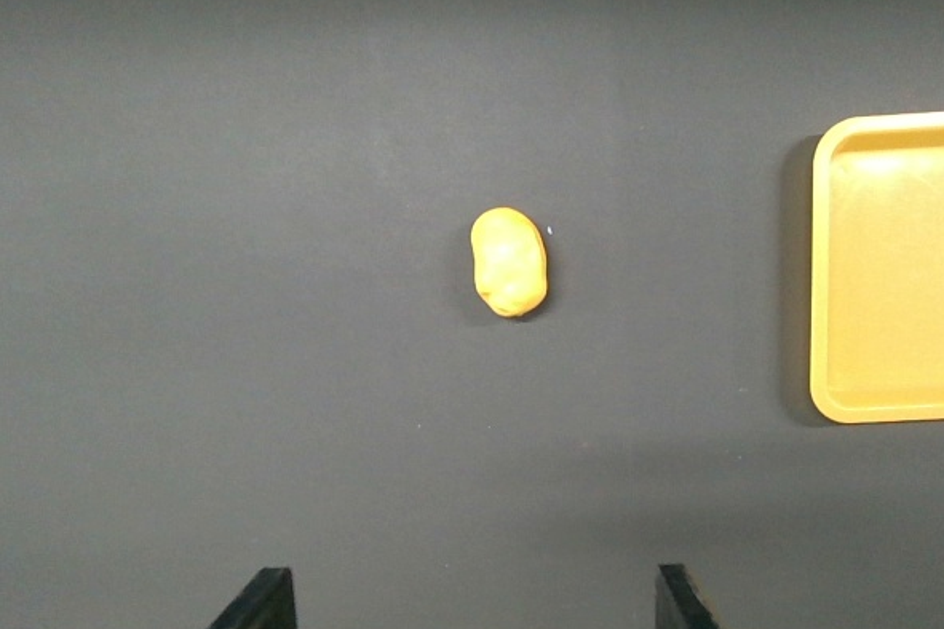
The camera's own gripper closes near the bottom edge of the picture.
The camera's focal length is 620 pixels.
the potato approach-axis distance ahead of gripper:
37 centimeters
shift to point the jaws at the potato:
right 1 centimeter / up 12 centimeters
